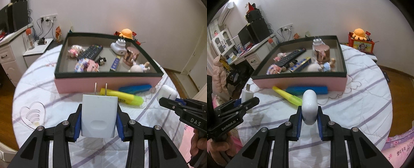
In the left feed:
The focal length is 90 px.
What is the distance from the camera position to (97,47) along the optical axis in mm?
308

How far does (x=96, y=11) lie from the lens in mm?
817

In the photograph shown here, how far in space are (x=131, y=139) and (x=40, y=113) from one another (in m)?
0.167

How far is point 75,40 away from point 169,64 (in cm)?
237.4

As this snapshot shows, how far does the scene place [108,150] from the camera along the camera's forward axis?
0.123 meters

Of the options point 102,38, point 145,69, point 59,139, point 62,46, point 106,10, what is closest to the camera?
point 59,139

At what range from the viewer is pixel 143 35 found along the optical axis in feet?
3.802

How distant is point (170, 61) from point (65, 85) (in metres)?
2.411

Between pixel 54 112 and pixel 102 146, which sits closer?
pixel 102 146

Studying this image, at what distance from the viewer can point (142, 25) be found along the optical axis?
101.4cm

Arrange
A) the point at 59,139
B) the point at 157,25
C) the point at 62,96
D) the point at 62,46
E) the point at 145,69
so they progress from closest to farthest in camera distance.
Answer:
the point at 59,139 → the point at 62,96 → the point at 62,46 → the point at 145,69 → the point at 157,25

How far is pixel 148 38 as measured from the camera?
120.7 centimetres

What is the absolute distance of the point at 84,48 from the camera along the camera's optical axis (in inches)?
12.41

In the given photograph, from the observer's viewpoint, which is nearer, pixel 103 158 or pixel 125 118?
pixel 125 118

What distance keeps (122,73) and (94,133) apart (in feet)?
0.413

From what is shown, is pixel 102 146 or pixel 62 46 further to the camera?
pixel 62 46

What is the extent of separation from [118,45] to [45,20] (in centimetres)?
111.5

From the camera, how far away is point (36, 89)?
0.544ft

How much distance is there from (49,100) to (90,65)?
0.122 metres

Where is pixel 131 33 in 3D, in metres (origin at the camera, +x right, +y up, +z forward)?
(0.373, 0.650, 0.952)

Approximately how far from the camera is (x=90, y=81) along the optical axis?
0.557ft

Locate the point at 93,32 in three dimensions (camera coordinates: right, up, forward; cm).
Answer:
(-11.9, 69.7, 103.9)

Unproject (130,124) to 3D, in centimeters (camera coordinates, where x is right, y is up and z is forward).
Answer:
(2.6, -3.8, 7.5)
